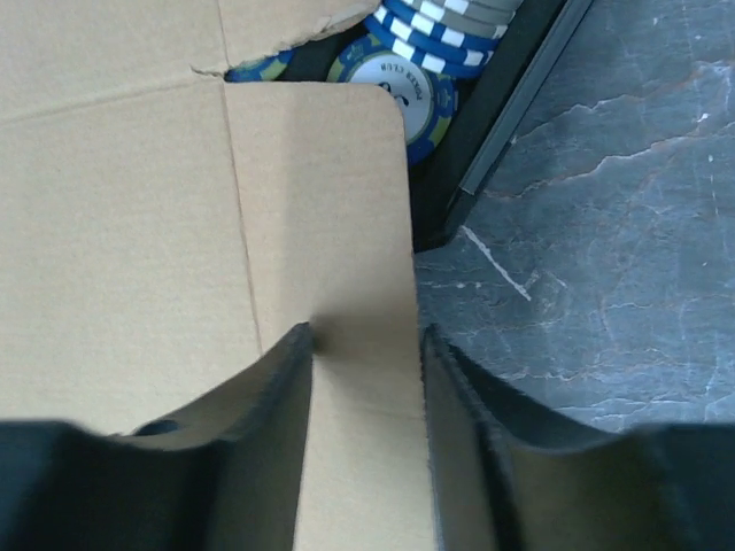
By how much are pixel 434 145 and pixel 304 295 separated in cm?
5.9

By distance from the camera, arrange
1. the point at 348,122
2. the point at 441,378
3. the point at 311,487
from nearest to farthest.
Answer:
the point at 441,378
the point at 348,122
the point at 311,487

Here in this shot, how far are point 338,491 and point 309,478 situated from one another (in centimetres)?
1.0

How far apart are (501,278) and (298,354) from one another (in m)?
0.109

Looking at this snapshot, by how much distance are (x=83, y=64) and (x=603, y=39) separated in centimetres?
17.7

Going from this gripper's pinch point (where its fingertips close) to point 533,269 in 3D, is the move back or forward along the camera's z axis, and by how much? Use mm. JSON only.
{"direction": "forward", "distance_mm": 45}

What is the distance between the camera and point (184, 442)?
6.3cm

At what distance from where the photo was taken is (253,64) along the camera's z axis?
14.7 cm

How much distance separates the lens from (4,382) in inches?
7.88

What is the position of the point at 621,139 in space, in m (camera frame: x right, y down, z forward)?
(0.092, -0.049, 0.178)

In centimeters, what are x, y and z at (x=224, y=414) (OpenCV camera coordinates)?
(-2.3, 2.3, 8.0)

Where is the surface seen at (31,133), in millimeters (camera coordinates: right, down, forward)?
(-119, -50, 176)

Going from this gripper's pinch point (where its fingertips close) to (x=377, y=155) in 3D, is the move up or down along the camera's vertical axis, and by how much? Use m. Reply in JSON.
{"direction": "up", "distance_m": 0.051}

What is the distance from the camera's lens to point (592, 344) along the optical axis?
19.4 cm

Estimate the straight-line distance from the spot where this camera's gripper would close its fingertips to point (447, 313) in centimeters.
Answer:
6.7

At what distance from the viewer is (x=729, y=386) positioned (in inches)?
7.24

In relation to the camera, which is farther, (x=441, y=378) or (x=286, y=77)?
(x=286, y=77)

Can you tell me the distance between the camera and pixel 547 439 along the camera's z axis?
0.218 ft

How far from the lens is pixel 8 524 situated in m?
0.030

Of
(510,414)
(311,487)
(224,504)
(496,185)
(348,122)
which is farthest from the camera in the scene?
(496,185)

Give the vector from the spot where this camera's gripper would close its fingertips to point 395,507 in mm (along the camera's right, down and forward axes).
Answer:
(9, 56, 7)

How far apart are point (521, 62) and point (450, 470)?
10.5 centimetres

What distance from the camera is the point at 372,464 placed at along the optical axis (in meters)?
0.155

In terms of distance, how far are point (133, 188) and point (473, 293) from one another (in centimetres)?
13.2

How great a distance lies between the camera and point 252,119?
149 millimetres

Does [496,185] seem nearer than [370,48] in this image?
No

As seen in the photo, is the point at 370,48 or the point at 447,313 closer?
the point at 370,48
